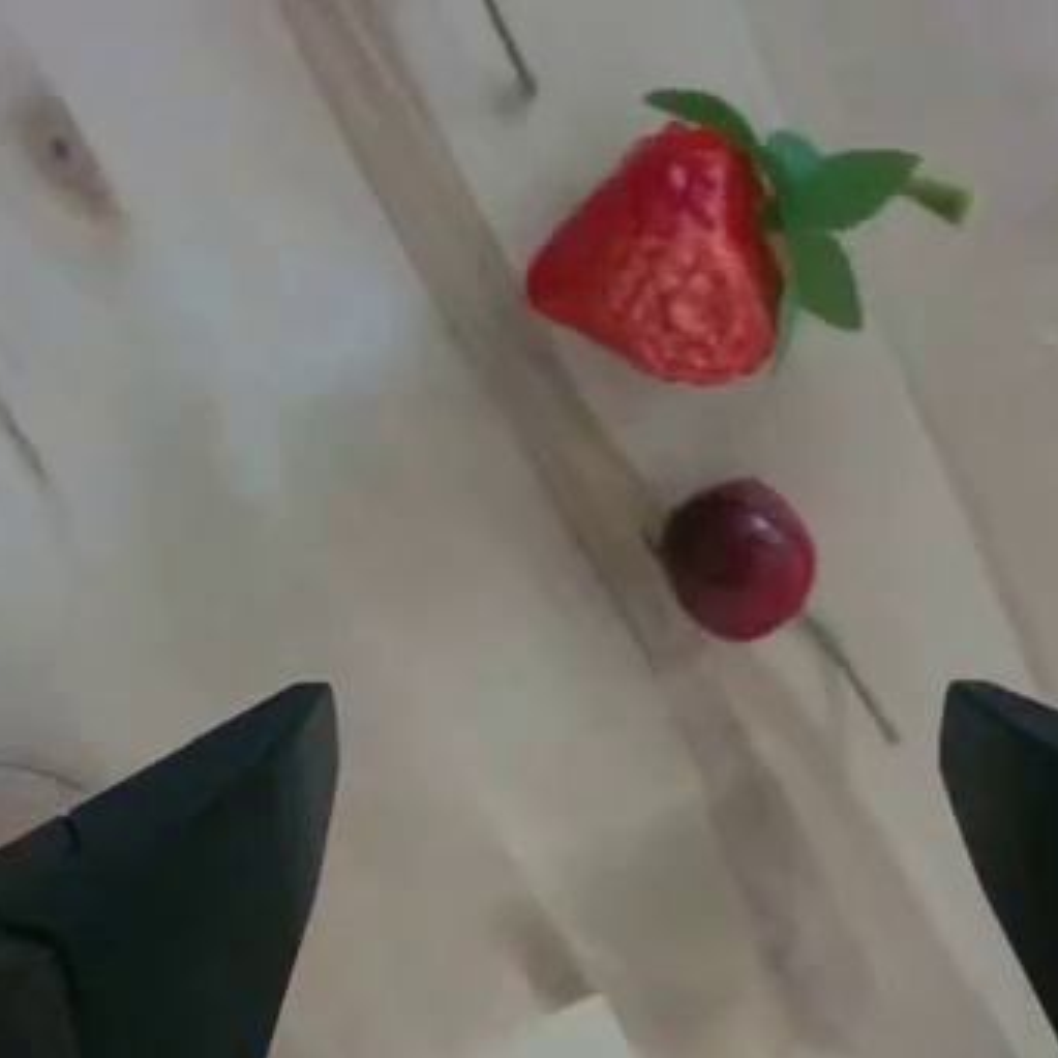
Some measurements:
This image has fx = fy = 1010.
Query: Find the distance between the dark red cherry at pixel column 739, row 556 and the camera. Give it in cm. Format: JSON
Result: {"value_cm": 13.7}
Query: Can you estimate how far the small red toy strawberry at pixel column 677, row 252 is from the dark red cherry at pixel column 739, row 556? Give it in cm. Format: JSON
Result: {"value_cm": 4.1}
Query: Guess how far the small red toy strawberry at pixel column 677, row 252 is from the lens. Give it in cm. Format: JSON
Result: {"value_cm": 12.0}
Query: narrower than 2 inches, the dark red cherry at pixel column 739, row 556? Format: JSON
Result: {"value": true}
